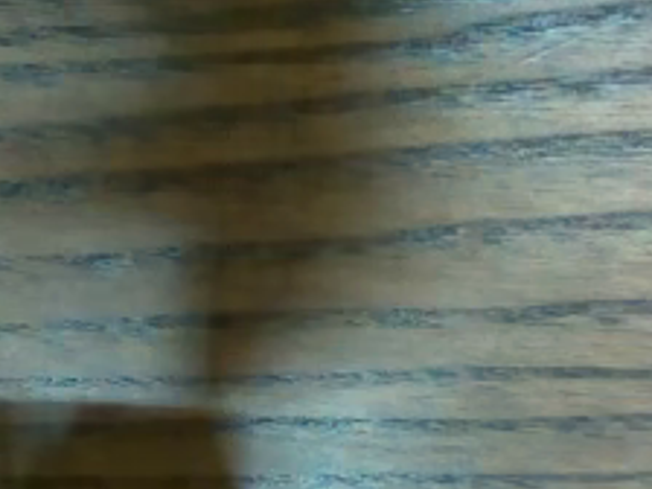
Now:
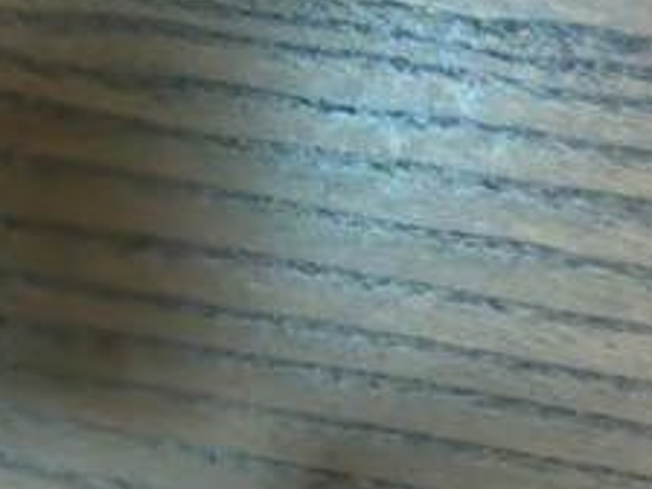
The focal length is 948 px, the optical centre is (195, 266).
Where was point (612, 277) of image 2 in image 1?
out of view
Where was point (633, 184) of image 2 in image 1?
out of view
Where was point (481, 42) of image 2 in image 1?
out of view
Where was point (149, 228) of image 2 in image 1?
out of view
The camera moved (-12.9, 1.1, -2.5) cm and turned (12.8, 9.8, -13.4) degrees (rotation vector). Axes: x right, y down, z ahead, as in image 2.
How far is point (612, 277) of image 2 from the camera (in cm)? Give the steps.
Match in image 1: out of view, so can't triangulate
Estimated depth ≈ 12.7 cm
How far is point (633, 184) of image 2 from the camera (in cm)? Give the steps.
Match in image 1: out of view, so can't triangulate
Estimated depth ≈ 12.6 cm
